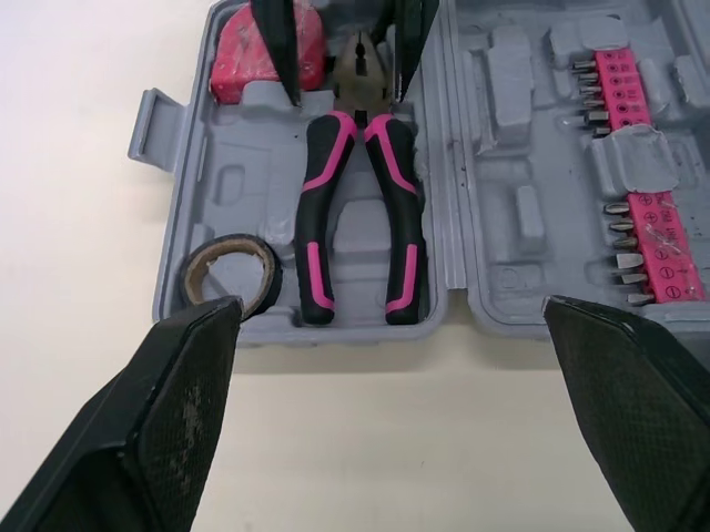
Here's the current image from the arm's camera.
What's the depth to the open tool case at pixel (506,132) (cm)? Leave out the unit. 19.9
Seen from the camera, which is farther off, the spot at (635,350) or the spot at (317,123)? spot at (317,123)
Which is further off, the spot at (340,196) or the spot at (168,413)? spot at (340,196)
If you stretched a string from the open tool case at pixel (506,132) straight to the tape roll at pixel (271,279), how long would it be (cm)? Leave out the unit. 12.5
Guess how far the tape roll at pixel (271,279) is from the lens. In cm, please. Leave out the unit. 18.5
